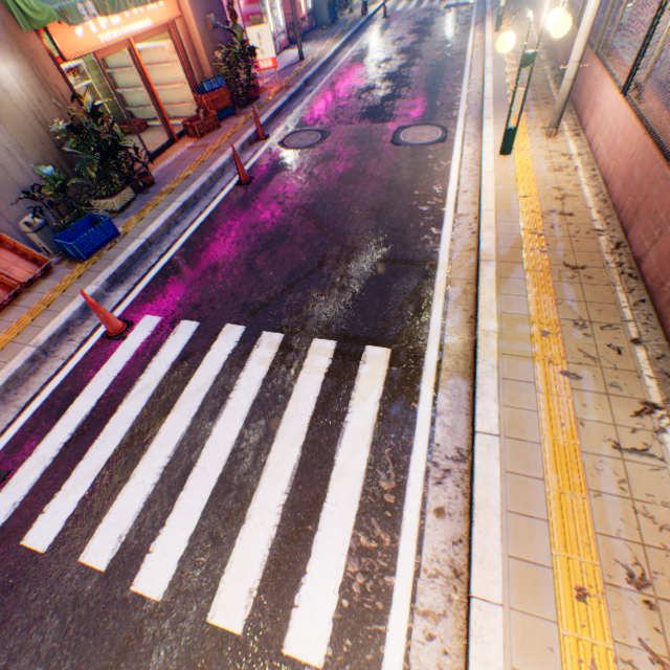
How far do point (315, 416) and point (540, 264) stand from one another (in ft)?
12.6

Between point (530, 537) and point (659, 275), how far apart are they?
3499 mm

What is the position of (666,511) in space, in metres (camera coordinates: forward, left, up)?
(2.80, -2.77, -1.47)

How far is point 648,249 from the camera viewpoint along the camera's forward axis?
4277 millimetres

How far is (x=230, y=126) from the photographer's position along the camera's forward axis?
1037cm

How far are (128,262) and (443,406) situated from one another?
6163 mm

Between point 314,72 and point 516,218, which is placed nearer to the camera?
point 516,218

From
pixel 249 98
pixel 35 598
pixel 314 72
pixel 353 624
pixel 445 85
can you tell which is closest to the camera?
pixel 353 624

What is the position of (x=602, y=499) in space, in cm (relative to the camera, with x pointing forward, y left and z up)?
(291, -232, -143)

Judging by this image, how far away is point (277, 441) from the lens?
3.87 meters

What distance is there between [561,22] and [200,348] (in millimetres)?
7341

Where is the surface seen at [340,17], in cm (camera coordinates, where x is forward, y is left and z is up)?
(2047, -35, 1941)

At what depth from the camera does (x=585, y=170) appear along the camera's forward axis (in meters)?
6.19

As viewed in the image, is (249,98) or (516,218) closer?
(516,218)

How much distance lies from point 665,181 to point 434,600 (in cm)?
539

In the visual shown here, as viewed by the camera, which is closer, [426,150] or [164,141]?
[426,150]

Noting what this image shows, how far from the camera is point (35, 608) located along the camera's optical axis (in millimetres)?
3131

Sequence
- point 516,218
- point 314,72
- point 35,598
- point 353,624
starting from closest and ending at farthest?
point 353,624
point 35,598
point 516,218
point 314,72

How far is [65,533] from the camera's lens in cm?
352

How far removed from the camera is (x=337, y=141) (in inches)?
357

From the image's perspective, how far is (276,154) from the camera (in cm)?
905

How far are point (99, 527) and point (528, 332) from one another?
529cm

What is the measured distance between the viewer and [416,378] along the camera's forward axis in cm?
415
